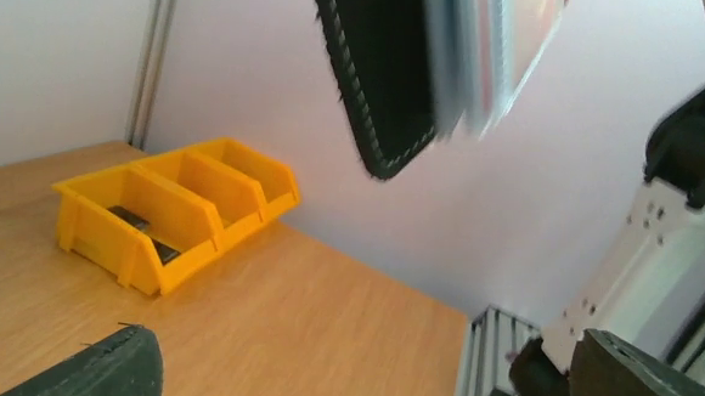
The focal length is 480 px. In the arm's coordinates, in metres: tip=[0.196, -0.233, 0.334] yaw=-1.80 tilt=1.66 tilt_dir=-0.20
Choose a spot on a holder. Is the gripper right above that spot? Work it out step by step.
Holder: pixel (372, 45)
Spot straight below the gripper: below the image
Error right in the image ~ -0.018 m
Error up in the image ~ 0.012 m
Image right, in the arm's axes = (cos(yaw), sin(yaw)) = (cos(-1.80), sin(-1.80)) = (-0.227, -0.974)
Image up, in the arm's axes = (-sin(yaw), cos(yaw)) = (0.974, -0.227)
Move = error right * image right + error up * image up = -0.018 * (-0.227, -0.974) + 0.012 * (0.974, -0.227) = (0.016, 0.015) m
New position = tip + move = (0.196, -0.233) + (0.016, 0.015) = (0.212, -0.218) m
Length of the move = sqrt(0.016**2 + 0.015**2) = 0.022 m
Lined up (within 0.02 m)? 0.022 >= 0.02, so no
